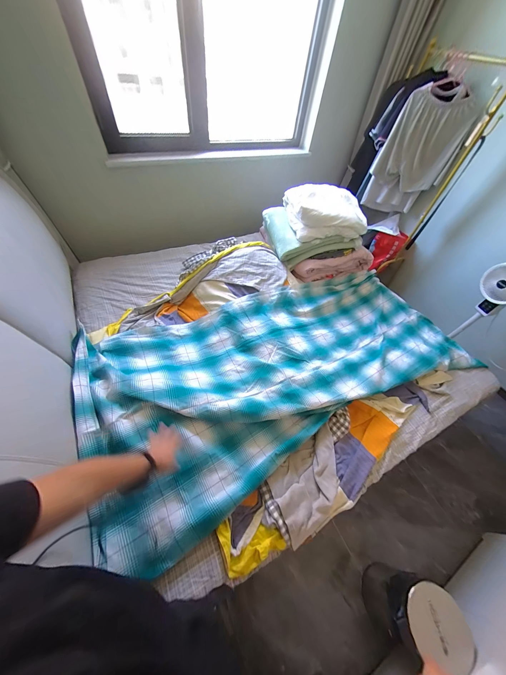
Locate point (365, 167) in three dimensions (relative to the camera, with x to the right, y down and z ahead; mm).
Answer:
(838, -1268, 1658)

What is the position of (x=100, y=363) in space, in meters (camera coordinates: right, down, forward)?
(-0.609, 0.104, 0.889)

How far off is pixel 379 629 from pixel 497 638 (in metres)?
0.36

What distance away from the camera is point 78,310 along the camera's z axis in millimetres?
1192

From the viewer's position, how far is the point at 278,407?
87.8cm

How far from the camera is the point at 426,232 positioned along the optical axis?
1546 millimetres

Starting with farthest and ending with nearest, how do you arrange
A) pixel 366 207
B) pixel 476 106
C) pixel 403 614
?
pixel 366 207 → pixel 476 106 → pixel 403 614

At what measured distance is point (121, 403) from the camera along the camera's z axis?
78.0cm

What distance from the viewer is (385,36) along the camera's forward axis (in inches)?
51.42

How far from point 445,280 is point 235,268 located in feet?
4.81

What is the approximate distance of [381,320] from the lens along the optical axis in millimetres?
1298

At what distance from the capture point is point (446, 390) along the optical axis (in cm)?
104.3

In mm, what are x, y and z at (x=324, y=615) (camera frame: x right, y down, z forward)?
(288, 1116, 890)

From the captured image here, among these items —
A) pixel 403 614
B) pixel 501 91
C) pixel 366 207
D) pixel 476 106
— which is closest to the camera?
pixel 403 614

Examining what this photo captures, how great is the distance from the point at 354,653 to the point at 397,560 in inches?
15.23

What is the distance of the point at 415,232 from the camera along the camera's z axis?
1.59 meters

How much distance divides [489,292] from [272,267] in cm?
123.4

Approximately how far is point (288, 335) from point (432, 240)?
133.4cm

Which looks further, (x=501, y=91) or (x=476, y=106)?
(x=476, y=106)

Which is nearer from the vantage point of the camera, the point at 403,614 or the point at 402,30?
the point at 403,614

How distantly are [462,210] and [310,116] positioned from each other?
3.892 ft

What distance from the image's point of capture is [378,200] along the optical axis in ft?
5.64
